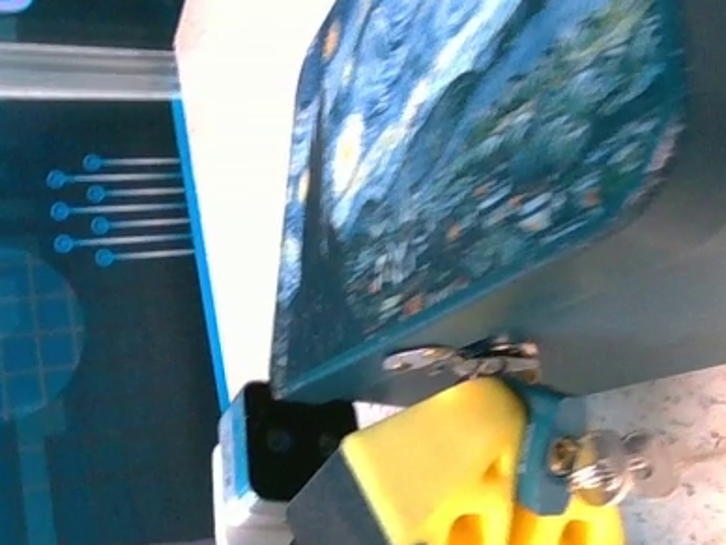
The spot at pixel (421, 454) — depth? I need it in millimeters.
Depth: 148 millimeters.

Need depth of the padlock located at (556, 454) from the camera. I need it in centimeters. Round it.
I'd estimate 14 centimeters.

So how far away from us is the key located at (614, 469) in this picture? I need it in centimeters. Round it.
About 14 centimeters from the camera.

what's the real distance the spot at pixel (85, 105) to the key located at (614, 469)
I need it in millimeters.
About 792 millimeters.

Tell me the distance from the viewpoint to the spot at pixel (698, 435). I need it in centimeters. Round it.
Depth: 21 centimeters.

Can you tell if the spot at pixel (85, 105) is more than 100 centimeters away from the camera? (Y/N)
N

